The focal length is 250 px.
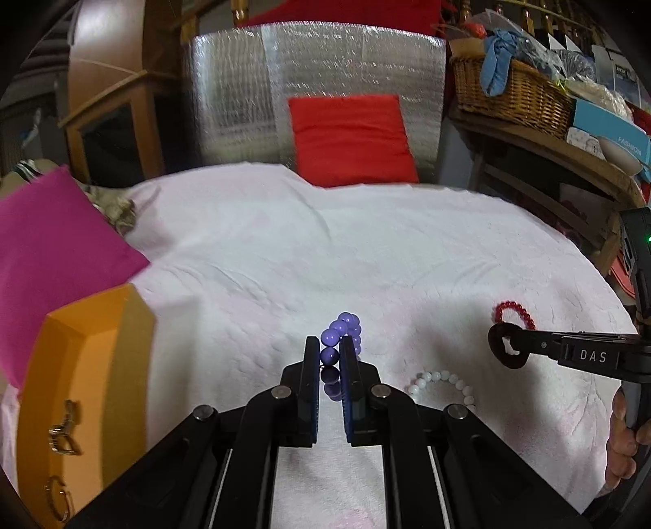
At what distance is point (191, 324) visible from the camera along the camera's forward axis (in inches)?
10.12

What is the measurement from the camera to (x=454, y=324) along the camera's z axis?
24.4cm

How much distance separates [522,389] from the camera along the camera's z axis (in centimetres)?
17.1

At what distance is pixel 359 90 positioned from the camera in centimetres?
72.1

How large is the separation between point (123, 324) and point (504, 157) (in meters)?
1.327

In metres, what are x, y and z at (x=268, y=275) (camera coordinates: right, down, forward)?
(-0.075, -0.005, 0.326)

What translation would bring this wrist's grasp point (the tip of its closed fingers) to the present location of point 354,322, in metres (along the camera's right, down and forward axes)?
(0.017, -0.011, 0.007)

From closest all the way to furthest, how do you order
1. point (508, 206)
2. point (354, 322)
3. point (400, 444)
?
point (400, 444), point (354, 322), point (508, 206)

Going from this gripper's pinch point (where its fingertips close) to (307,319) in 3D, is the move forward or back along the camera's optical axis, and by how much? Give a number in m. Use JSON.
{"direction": "forward", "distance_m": 0.134}

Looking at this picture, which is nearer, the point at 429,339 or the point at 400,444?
the point at 400,444

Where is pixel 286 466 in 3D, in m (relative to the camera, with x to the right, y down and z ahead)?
(-0.029, 0.140, 0.148)

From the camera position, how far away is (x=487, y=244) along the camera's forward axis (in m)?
0.370

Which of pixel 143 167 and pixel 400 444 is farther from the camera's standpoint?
pixel 143 167

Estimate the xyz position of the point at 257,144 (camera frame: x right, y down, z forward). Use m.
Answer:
(-0.258, -0.514, 0.831)

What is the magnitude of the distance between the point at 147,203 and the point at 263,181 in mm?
275

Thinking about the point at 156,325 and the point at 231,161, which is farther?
the point at 231,161

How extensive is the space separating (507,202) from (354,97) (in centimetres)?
62.2

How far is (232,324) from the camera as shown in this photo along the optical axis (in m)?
0.259

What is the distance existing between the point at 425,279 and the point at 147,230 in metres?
0.544

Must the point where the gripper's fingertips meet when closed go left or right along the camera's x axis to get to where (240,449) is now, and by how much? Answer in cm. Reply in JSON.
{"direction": "left", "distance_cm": 2.2}

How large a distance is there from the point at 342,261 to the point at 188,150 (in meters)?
0.873

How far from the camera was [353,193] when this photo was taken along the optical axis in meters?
0.556

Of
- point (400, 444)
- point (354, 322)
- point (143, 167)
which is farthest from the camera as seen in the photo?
point (143, 167)

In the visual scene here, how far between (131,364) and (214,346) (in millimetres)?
93

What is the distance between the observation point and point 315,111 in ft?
2.337

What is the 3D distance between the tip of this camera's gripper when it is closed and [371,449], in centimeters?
10.8

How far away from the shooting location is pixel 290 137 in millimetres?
820
